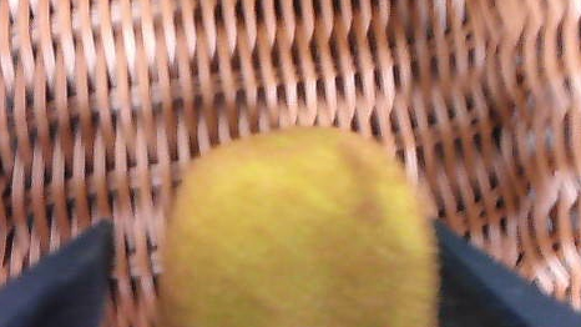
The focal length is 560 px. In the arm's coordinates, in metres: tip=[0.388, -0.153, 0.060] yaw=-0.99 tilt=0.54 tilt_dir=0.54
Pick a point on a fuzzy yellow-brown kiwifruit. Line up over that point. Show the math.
Fuzzy yellow-brown kiwifruit: at (296, 258)
Going straight down, the gripper lands at: (271, 232)
Offset right in the image ≈ 0.003 m
Offset up in the image ≈ -0.003 m
Image right, in the arm's axes = (cos(yaw), sin(yaw)) = (cos(-0.99), sin(-0.99)) = (0.549, -0.836)
Image up, in the arm's axes = (-sin(yaw), cos(yaw)) = (0.836, 0.549)
Move = offset right × image right + offset up × image up = 0.003 × (0.549, -0.836) + (-0.003) × (0.836, 0.549) = (-0.001, -0.004) m
Target = tip + move = (0.388, -0.153) + (-0.001, -0.004) = (0.387, -0.157) m
Length of the move = √((-0.001)² + (-0.004)²) = 0.004 m
Lined up before the move (within 0.02 m)? 0.004 < 0.02, so yes
